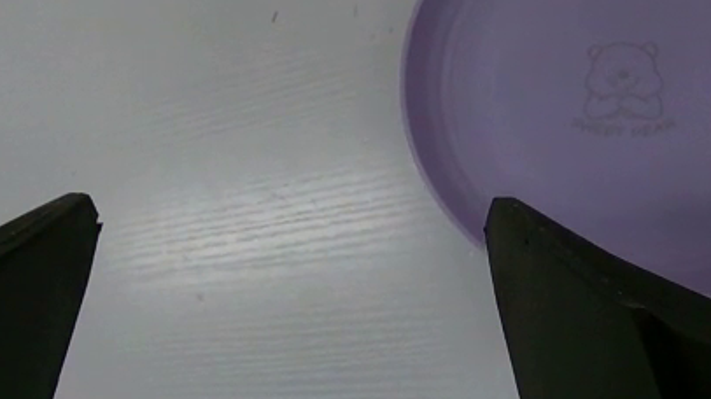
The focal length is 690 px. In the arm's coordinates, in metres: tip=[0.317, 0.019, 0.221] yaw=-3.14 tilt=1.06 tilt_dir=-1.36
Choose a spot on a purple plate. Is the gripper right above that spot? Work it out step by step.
Purple plate: pixel (633, 51)
Spot straight below the gripper: (448, 222)
Gap right in the image ≈ 0.088 m
Gap up in the image ≈ 0.079 m
Image right, in the arm's axes = (cos(yaw), sin(yaw)) = (cos(-3.14), sin(-3.14)) = (-1.000, -0.002)
Image up, in the arm's axes = (-sin(yaw), cos(yaw)) = (0.002, -1.000)
Move = gap right × image right + gap up × image up = 0.088 × (-1.000, -0.002) + 0.079 × (0.002, -1.000) = (-0.088, -0.079) m
Target = tip + move = (0.317, 0.019) + (-0.088, -0.079) = (0.229, -0.060) m
Distance to move = √((-0.088)² + (-0.079)²) = 0.118 m
Lined up (within 0.02 m)? 0.118 ≥ 0.02, so no
